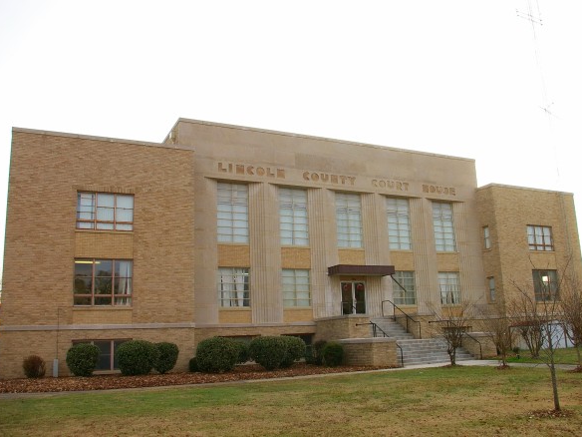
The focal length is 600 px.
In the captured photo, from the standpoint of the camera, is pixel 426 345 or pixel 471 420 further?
pixel 426 345

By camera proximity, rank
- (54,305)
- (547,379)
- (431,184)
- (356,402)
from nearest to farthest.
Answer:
(356,402), (547,379), (54,305), (431,184)

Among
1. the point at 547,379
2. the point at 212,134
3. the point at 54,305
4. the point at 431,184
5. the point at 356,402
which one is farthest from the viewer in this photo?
the point at 431,184

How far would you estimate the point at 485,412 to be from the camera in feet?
37.6

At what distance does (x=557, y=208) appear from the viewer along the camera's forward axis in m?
37.5

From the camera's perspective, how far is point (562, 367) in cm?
1956

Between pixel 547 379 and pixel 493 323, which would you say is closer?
pixel 547 379

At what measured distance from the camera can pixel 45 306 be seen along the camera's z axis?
76.3 ft

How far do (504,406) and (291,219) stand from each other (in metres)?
19.4

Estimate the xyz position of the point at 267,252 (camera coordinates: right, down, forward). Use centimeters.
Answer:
(-114, 167, 2926)

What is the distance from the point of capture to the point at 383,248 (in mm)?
32251

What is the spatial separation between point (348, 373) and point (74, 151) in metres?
14.1

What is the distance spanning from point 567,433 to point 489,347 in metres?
17.5

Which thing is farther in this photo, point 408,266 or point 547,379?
point 408,266

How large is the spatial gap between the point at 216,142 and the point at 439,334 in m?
14.0

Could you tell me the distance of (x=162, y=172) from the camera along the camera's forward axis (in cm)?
2615

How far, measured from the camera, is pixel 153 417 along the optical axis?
12065 millimetres

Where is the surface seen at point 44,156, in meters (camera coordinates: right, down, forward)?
(-9.89, -2.50, 24.33)

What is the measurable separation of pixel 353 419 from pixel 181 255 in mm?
15596

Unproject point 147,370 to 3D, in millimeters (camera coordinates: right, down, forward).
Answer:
(-5295, 5629, 22391)

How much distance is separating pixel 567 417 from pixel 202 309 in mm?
18798

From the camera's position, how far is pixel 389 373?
66.3ft

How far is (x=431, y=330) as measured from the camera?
28.6m
